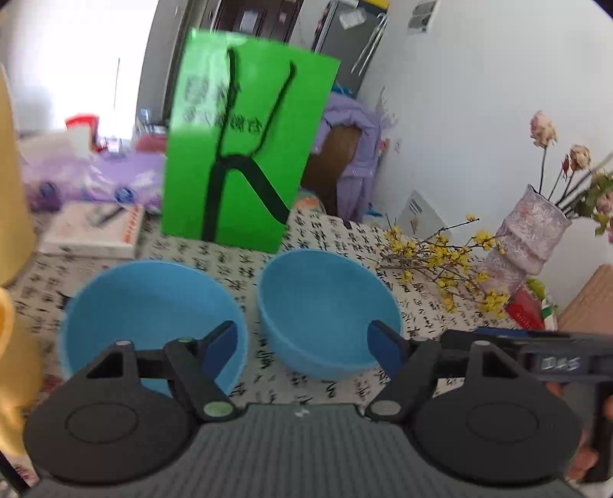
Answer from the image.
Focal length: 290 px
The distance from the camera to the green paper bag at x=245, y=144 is 30.2 centimetres.
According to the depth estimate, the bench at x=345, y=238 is 49.2 centimetres from the camera.
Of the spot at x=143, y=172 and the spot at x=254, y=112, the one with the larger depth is the spot at x=143, y=172.
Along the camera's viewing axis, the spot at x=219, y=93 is 26.1 centimetres out.
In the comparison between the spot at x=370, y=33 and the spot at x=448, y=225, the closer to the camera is the spot at x=448, y=225.
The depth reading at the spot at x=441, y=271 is 51.4 centimetres.
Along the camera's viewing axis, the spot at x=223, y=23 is 308.5 centimetres out.
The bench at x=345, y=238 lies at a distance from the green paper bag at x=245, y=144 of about 25.3 centimetres.
